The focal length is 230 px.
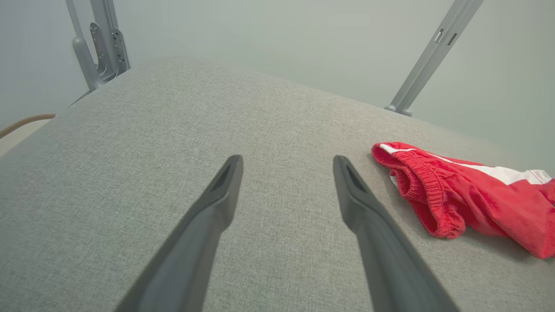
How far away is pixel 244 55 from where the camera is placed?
0.729 meters

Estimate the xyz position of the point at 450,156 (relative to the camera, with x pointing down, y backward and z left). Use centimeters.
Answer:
(0.1, -36.1, -28.8)

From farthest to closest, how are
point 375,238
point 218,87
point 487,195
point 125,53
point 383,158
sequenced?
point 125,53, point 218,87, point 383,158, point 487,195, point 375,238

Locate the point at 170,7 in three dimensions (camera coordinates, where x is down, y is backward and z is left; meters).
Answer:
(-0.455, -0.662, 0.326)

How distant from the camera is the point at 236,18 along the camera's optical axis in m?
0.656

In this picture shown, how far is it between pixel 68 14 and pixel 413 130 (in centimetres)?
90.3

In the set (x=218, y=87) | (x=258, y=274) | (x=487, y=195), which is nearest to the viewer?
(x=258, y=274)

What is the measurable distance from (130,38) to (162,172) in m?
0.766

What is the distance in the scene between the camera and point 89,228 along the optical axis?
0.192 meters

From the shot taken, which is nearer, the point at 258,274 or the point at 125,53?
the point at 258,274

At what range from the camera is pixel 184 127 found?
0.291 m

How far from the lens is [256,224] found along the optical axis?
220 mm

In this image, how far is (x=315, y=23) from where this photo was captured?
625 mm

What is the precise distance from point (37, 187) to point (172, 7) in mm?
671

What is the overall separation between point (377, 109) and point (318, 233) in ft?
1.056

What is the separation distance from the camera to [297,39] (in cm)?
66.4

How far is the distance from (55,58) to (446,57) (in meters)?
1.099

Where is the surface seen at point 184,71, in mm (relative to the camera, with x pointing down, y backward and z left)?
(-152, -399, 166)

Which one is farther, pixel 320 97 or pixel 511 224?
pixel 320 97

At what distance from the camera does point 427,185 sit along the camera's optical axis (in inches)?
9.21

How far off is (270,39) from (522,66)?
29.65 inches

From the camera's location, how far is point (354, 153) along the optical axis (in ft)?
1.034

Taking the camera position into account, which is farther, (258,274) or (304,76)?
(304,76)
